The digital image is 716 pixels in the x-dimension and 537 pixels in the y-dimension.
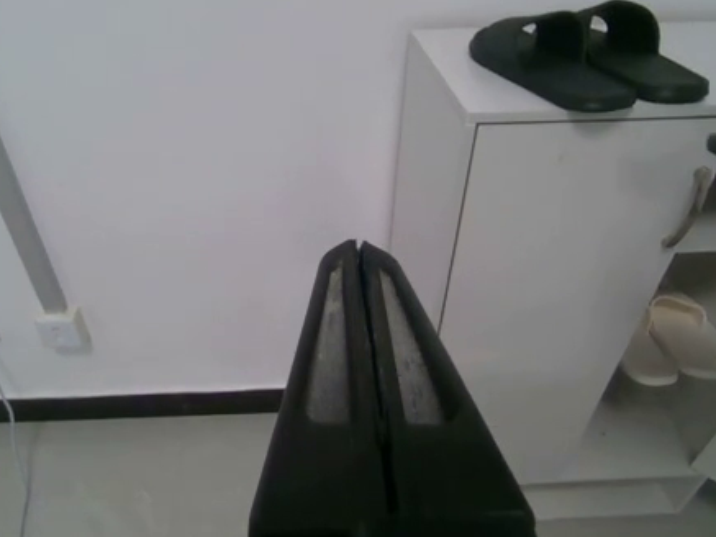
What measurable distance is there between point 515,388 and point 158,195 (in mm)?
479

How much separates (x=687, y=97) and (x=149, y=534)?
82.8 centimetres

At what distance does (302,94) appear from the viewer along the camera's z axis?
1.981 feet

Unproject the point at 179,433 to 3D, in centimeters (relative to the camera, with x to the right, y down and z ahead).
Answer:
(-30.1, 27.6, 86.6)

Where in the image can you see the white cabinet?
(562, 293)

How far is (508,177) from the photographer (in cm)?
42.3

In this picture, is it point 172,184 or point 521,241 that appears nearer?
point 521,241

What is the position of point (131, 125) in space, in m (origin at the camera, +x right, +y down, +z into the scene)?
(-0.260, -0.164, 0.595)

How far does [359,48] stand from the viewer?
58.6 cm

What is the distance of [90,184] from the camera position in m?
0.63

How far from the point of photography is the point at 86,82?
56.1 centimetres

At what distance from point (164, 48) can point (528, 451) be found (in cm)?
64.3

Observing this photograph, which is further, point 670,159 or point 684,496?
point 684,496

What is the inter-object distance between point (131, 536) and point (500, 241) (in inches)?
26.78

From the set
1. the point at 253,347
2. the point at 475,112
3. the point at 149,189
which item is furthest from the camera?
the point at 253,347

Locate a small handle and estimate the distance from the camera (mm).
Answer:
(698, 202), 461 mm

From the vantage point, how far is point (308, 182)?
66.7cm

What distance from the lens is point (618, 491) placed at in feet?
2.84

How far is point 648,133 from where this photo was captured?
0.42 metres
